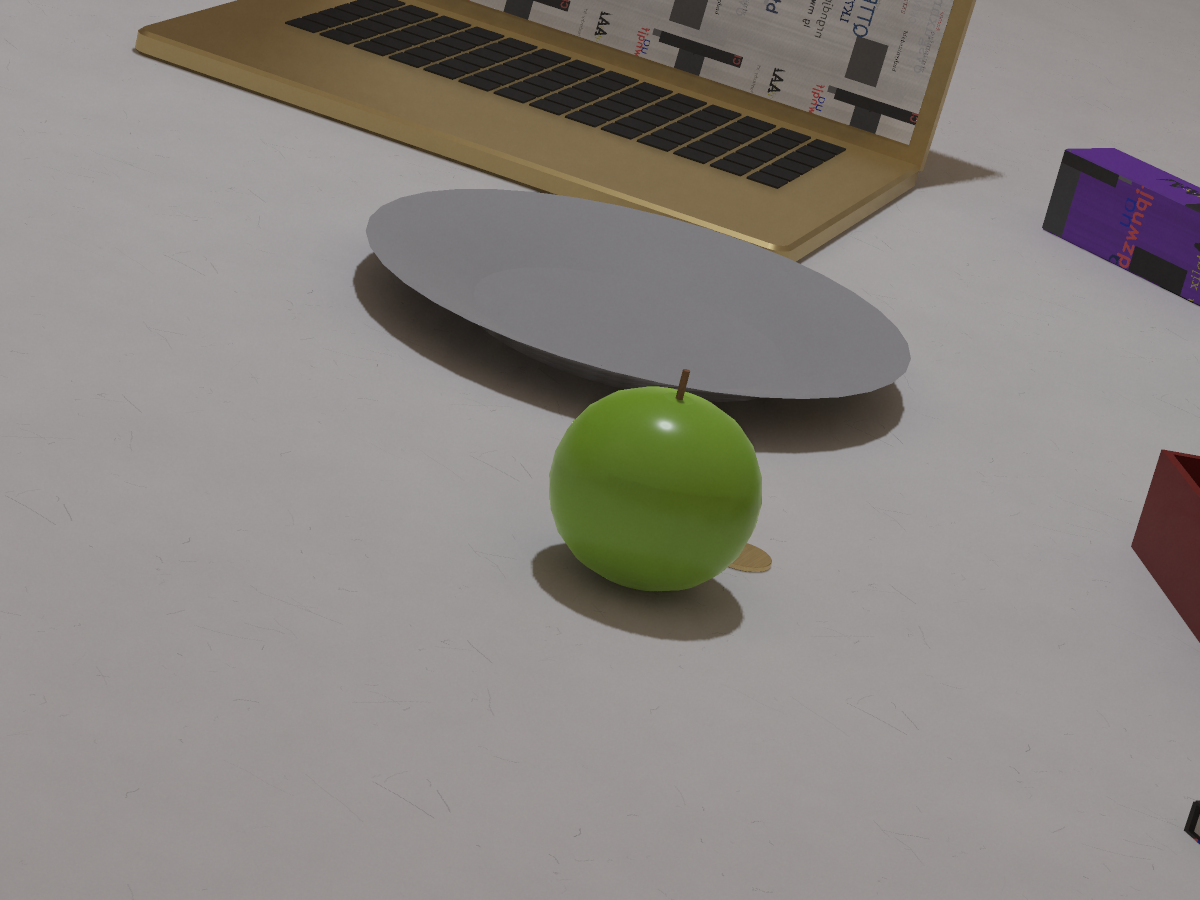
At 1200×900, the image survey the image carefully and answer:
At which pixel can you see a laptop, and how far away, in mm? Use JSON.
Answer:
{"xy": [618, 94], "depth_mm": 1730}

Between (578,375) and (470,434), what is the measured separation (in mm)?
98

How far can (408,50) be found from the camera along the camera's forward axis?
5.618ft

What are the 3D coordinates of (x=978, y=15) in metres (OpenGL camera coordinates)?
(0.238, 0.274, -2.191)

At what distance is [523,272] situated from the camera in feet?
4.752

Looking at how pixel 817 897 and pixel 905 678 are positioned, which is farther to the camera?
pixel 905 678

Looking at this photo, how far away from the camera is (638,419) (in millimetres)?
1136

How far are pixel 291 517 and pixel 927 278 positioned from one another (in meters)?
0.526

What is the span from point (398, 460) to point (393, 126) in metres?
0.406

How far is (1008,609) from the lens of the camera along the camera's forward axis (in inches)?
48.36

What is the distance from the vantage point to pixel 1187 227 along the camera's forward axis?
166.9 centimetres

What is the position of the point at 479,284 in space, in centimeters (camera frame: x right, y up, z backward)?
(-4.9, 6.8, -141.9)

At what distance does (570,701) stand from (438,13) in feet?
2.627

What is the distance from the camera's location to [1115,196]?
1698mm

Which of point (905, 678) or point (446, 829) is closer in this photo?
point (446, 829)

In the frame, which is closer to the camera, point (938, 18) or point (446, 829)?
point (446, 829)

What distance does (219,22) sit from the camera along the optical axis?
5.512 feet

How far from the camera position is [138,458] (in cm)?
116.7
